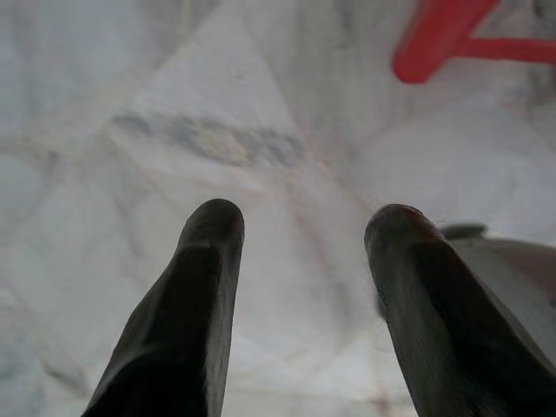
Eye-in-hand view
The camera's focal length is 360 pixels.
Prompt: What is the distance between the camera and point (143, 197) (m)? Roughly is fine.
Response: 0.70m

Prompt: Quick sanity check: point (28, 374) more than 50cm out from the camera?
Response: Yes

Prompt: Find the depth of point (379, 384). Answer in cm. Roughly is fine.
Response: 62cm

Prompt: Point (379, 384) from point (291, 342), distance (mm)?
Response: 172mm

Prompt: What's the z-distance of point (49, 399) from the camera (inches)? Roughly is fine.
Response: 31in

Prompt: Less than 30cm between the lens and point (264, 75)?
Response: No

